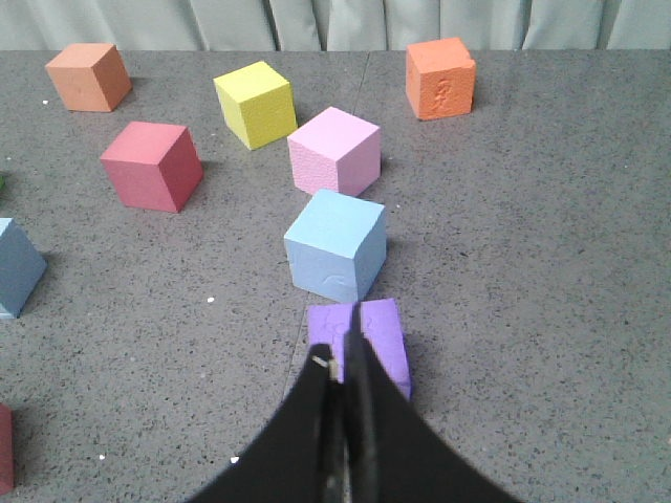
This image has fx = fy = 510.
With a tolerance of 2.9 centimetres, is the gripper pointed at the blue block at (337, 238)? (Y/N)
N.
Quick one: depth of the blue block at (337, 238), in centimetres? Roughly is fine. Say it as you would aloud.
Thirty-eight centimetres.
